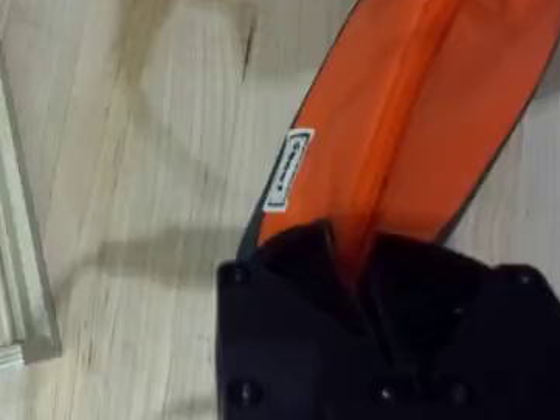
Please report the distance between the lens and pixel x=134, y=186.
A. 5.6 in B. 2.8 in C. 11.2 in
C.
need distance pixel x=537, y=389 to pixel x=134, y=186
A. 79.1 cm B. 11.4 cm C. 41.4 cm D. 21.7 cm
D.
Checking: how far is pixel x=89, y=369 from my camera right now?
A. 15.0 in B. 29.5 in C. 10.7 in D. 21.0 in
C.
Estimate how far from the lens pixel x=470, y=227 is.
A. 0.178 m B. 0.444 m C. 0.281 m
C.
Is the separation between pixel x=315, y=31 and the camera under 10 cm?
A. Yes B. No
B.
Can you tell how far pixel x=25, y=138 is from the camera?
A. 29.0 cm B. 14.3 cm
A.
